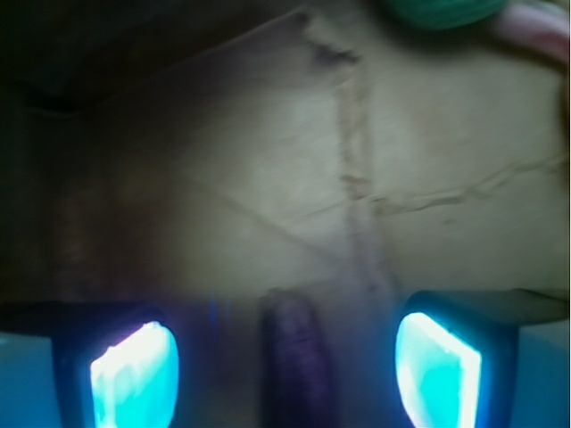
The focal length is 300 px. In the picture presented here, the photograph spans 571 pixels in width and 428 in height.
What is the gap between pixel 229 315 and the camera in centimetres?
9.4

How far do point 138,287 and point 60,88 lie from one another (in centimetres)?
6.7

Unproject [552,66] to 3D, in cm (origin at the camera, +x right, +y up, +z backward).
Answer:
(8.3, 4.5, -7.4)

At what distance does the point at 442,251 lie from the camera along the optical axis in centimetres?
8.2

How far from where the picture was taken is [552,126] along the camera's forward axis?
0.248 feet

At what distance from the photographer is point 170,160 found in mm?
95

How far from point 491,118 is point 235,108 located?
7.5 cm

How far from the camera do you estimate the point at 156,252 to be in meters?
0.098

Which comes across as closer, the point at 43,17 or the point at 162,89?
the point at 43,17

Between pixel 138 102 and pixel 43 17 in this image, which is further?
pixel 138 102

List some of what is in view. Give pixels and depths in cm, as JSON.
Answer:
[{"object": "wood chip", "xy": [299, 358], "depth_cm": 8.8}]

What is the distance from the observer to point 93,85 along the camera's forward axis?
91mm

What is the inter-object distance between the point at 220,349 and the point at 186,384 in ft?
0.062

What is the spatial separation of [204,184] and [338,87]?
5.0 cm

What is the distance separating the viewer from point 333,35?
8.6 cm

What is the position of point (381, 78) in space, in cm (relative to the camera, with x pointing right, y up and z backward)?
(3.3, 4.1, -8.5)

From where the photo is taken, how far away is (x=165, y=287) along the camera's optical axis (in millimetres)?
98
